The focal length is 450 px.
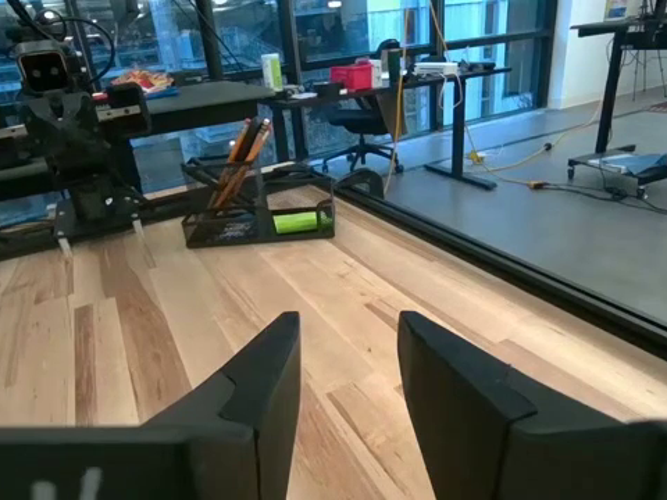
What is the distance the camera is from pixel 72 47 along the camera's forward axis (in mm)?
509

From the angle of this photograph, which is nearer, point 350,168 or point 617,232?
point 617,232

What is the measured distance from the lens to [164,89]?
1.145 meters

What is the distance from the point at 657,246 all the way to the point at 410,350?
263.0 cm

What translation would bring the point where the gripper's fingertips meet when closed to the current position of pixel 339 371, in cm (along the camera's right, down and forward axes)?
(-0.1, 7.8, 25.0)

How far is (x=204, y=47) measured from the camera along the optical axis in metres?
1.361

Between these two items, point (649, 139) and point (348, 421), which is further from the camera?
point (649, 139)

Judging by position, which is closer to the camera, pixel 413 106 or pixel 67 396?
pixel 67 396

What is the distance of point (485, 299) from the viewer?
0.435 metres

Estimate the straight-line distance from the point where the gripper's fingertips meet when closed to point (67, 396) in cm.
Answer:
34.6

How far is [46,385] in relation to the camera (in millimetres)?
369

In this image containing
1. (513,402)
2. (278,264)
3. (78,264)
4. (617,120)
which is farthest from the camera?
(617,120)

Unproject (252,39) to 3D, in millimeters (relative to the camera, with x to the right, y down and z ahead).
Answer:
(-633, -1637, 3465)

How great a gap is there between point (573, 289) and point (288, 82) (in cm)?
341.3

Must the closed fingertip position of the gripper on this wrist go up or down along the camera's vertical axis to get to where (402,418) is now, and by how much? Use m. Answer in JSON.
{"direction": "down", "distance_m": 0.098}

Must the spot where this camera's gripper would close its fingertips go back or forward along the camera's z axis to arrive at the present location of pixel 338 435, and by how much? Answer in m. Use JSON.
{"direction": "forward", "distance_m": 0.194}

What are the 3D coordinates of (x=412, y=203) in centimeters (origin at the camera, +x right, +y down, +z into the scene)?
(50.8, -30.3, 295.7)

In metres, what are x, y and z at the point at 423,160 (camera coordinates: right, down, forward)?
(0.720, -0.723, 3.668)

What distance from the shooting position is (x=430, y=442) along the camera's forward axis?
85mm

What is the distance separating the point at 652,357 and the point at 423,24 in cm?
417.1

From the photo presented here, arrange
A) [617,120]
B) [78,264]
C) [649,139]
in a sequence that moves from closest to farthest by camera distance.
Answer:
1. [78,264]
2. [649,139]
3. [617,120]

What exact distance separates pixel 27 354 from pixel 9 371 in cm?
2.2

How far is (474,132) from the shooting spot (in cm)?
438.6

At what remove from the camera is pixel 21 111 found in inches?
18.66

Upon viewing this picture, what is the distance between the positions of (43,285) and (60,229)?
0.137 meters

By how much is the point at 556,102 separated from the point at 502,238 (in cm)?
329.6

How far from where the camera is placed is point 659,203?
265.7 centimetres
